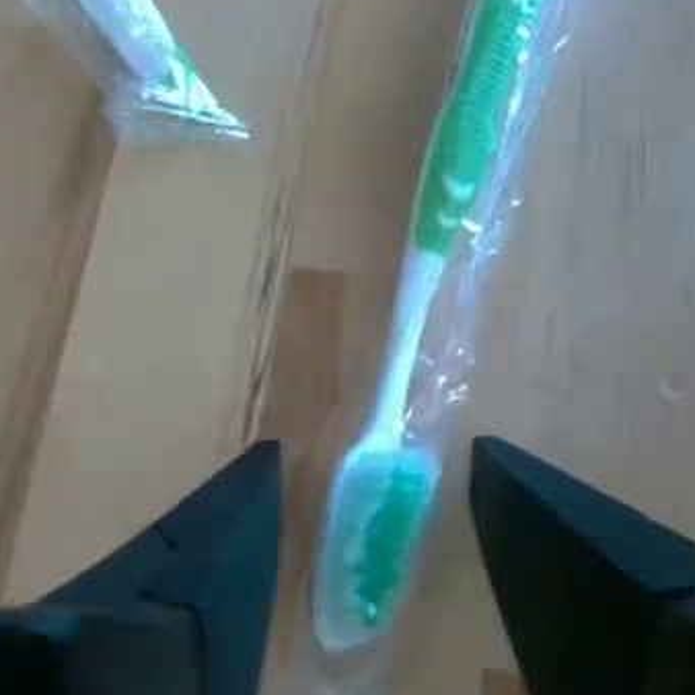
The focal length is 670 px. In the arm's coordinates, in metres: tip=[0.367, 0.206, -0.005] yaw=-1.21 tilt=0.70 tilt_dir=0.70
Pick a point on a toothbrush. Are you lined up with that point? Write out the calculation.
Toothbrush: pixel (385, 482)
Where the gripper would land if lowered straight down: (387, 458)
Error right in the image ≈ 0.001 m
Error up in the image ≈ -0.004 m
Image right, in the arm's axes = (cos(yaw), sin(yaw)) = (cos(-1.21), sin(-1.21)) = (0.353, -0.936)
Image up, in the arm's axes = (-sin(yaw), cos(yaw)) = (0.936, 0.353)
Move = error right · image right + error up · image up = 0.001 · (0.353, -0.936) + (-0.004) · (0.936, 0.353) = (-0.003, -0.002) m
Target = tip + move = (0.367, 0.206) + (-0.003, -0.002) = (0.364, 0.204) m
Length of the move = √((-0.003)² + (-0.002)²) = 0.004 m
Lined up (within 0.02 m)? 0.004 < 0.02, so yes
